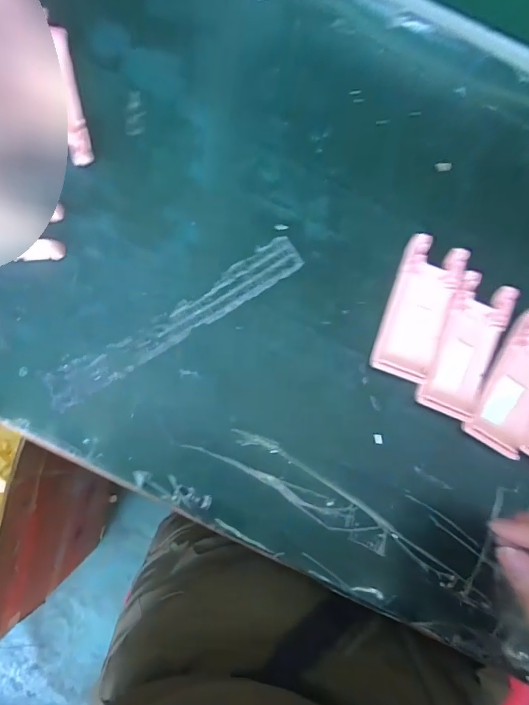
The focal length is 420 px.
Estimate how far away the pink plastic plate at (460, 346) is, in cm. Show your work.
Edges: (502, 286), (449, 416)
Physical size ≈ 10.0 cm
Apparent size = sqrt((502 - 449)^2 + (416 - 286)^2) = 140 px
Distance = focal length * physical size / apparent size = 420 * 10.0 / 140 = 30.0 cm
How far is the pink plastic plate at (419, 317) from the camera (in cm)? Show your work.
Edges: (431, 236), (382, 371)
Physical size ≈ 10.3 cm
Apparent size = sqrt((431 - 382)^2 + (371 - 236)^2) = 144 px
Distance = focal length * physical size / apparent size = 420 * 10.3 / 144 = 30.0 cm
